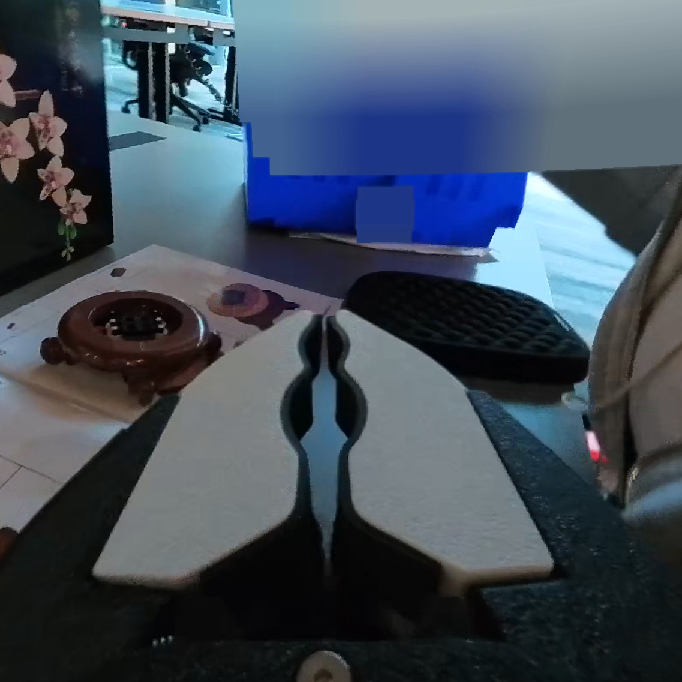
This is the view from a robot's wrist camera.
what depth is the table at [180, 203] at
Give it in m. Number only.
0.512

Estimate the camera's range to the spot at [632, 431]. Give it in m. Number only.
0.237

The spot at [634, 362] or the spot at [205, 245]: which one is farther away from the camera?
spot at [205, 245]

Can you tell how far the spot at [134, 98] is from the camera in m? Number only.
4.053

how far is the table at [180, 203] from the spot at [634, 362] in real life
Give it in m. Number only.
0.448

